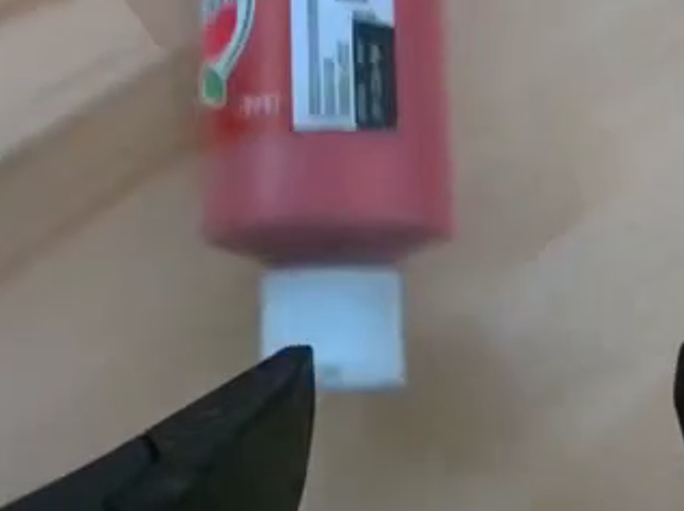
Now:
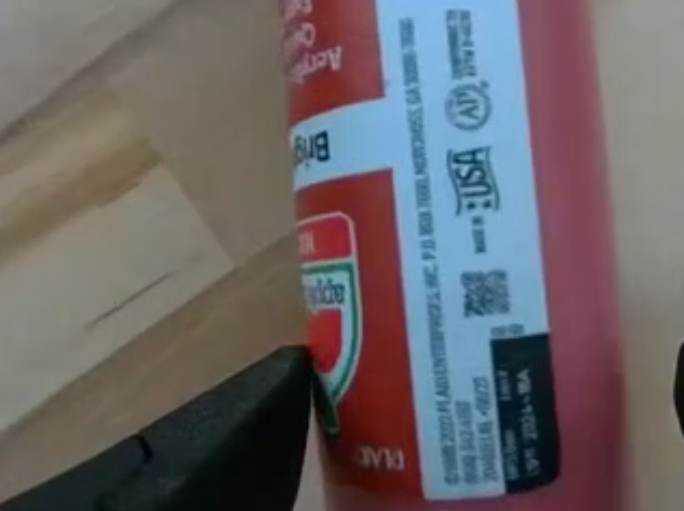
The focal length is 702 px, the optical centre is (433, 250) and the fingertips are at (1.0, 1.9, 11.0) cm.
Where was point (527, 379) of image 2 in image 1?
[377, 51]
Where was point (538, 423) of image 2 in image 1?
[383, 84]
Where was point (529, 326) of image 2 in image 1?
[381, 15]
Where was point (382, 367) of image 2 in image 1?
[268, 35]
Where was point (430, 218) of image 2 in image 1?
out of view
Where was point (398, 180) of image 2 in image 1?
out of view
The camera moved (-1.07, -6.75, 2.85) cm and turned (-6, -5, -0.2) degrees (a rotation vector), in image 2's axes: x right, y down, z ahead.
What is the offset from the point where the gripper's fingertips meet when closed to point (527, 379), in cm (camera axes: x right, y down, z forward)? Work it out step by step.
In image 1: (377, 51)
Lens distortion: small
Corrected for the turn = (377, 51) rotated by (6, 5, 0.2) degrees = (438, -31)
Disparity in y = -31 - 379 = -410 px
Pixels from centre = -31 - 250 = -281 px
Depth = (focal length * move down - pixels from centre * move ahead) / disparity = (702 * (-6.75) - (-281) * 2.85) / (-410) = (-4738.5 - (-800.85)) / (-410) = -3937.65 / (-410) = 9.6 cm
Right of the camera = (x - centre x) * depth / focal length = (527 - 433) * 9.6 / 702 = 1.3 cm
Down from the camera = (y - centre y) * depth / focal length = (379 - 250) * 9.6 / 702 = 1.8 cm
Offset = (right, down, depth) - fingertips = (1.3, 1.8, 9.6) - (1.0, 1.9, 11.0) = (0.3, -0.1, -1.4) cm
Is that point where the fingertips would close? yes
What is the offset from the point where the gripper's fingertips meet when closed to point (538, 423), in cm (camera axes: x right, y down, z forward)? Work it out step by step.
In image 1: (383, 84)
Lens distortion: small
Corrected for the turn = (383, 84) rotated by (6, 5, 0.2) degrees = (445, 5)
Disparity in y = 5 - 423 = -418 px
Pixels from centre = 5 - 250 = -245 px
Depth = (focal length * move down - pixels from centre * move ahead) / disparity = (702 * (-6.75) - (-245) * 2.85) / (-418) = (-4738.5 - (-698.25)) / (-418) = -4040.25 / (-418) = 9.7 cm
Right of the camera = (x - centre x) * depth / focal length = (538 - 433) * 9.7 / 702 = 1.5 cm
Down from the camera = (y - centre y) * depth / focal length = (423 - 250) * 9.7 / 702 = 2.4 cm
Offset = (right, down, depth) - fingertips = (1.5, 2.4, 9.7) - (1.0, 1.9, 11.0) = (0.5, 0.5, -1.3) cm
Is that point where the fingertips would close? yes
